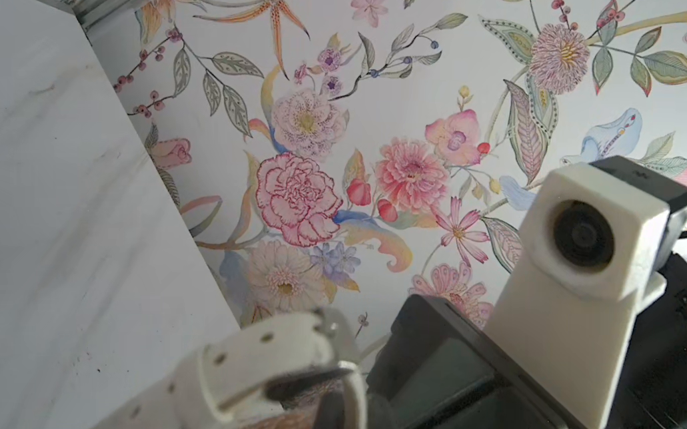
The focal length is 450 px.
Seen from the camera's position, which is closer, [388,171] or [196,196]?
[388,171]

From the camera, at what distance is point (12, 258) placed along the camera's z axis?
40.9cm

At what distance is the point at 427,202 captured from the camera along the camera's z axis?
0.712 metres

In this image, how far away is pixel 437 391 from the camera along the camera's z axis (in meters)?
0.144

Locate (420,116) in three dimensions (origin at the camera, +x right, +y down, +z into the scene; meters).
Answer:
(0.124, -0.149, 0.699)

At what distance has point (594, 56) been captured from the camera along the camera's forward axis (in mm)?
651

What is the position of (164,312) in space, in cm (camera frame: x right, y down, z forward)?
(-20.9, 10.6, 55.8)

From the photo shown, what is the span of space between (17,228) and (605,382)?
1.556ft

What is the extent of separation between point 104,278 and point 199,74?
14.61 inches

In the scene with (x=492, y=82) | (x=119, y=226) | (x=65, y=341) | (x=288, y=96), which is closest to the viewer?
(x=65, y=341)

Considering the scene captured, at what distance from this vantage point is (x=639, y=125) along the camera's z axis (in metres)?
0.652

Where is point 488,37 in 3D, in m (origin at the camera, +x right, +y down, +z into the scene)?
(0.229, -0.261, 0.671)

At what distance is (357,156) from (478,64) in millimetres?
234

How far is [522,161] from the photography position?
68.5cm

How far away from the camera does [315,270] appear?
749 mm

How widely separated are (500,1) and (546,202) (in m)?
0.639

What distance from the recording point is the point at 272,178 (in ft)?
2.435

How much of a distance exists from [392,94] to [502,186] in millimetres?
222

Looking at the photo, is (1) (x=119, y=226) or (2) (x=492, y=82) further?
(2) (x=492, y=82)

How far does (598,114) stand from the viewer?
0.660 meters

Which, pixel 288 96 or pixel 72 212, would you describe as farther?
pixel 288 96

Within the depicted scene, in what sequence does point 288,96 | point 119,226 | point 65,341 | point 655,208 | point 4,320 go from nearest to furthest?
point 655,208 < point 4,320 < point 65,341 < point 119,226 < point 288,96

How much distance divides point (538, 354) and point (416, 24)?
2.030 ft
